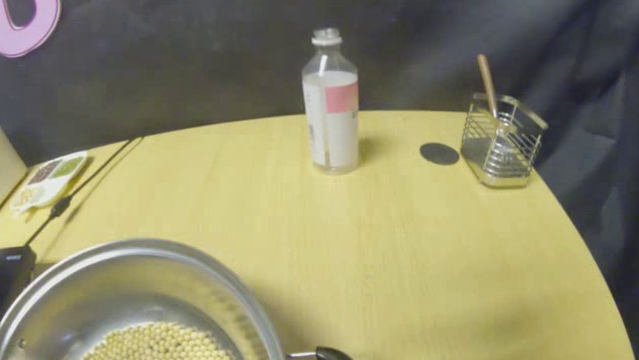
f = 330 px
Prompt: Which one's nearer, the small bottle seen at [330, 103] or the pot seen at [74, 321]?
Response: pot

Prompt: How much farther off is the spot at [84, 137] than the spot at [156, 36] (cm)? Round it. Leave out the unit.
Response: 11

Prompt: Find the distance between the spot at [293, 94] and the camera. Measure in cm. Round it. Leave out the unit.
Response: 53

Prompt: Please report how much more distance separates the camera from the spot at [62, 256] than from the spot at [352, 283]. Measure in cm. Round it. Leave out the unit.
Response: 6

